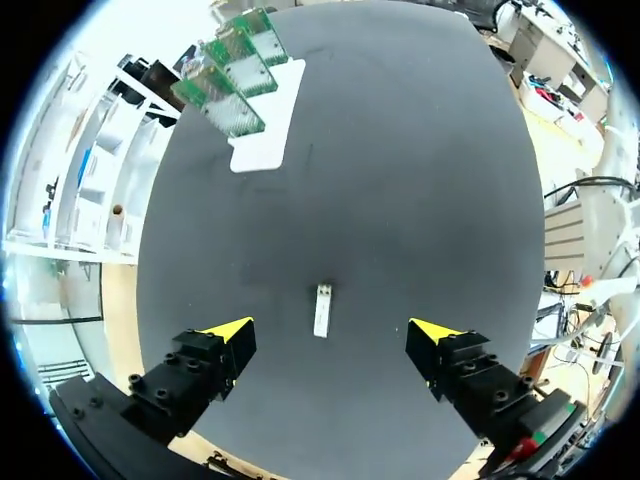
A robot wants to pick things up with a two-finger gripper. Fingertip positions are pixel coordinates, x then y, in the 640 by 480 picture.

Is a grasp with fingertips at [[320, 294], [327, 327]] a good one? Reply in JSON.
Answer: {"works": false, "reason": "too_narrow"}

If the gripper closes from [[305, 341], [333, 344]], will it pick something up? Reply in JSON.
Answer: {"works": false, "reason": "misses"}

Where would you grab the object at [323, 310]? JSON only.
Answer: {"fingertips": [[307, 309], [340, 314]]}

